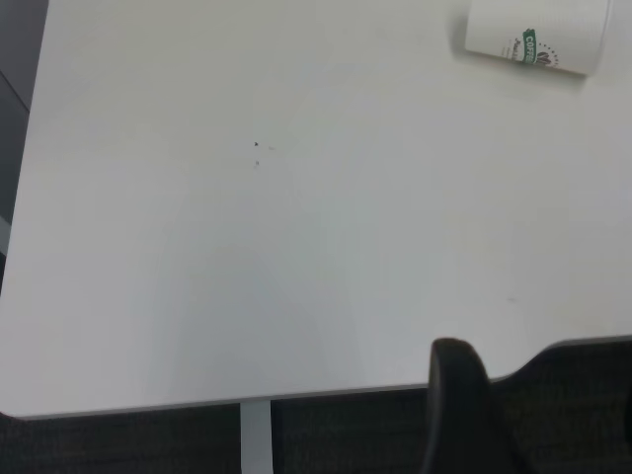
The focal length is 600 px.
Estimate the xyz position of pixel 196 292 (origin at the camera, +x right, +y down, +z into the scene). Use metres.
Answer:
(-0.106, 0.041, 0.508)

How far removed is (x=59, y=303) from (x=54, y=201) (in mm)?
100

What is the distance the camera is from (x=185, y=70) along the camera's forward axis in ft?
2.005

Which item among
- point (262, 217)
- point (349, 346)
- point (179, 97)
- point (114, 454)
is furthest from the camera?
point (114, 454)

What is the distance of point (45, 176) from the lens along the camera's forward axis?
0.563m

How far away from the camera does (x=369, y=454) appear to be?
1256 millimetres

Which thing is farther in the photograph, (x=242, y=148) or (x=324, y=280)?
(x=242, y=148)

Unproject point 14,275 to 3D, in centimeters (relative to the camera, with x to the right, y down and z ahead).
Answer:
(-26.3, 2.6, 52.2)

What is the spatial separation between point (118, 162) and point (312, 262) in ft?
0.688

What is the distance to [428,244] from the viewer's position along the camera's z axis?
0.519 meters

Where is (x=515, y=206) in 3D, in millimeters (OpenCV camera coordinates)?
(169, -33, 532)

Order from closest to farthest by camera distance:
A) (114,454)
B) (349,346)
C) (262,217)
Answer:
(349,346) → (262,217) → (114,454)

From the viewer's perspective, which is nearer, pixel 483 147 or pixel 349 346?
pixel 349 346

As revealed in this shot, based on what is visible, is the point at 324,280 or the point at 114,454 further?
the point at 114,454

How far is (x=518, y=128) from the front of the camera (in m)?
0.567

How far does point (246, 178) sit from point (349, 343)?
0.182 m

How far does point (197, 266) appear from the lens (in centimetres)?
51.9

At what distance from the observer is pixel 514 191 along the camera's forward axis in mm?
539

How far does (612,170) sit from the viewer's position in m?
0.544

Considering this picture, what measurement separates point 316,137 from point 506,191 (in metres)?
0.180

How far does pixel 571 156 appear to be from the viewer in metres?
0.552

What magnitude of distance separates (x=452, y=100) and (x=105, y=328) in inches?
14.85

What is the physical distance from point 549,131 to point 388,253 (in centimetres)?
19.6
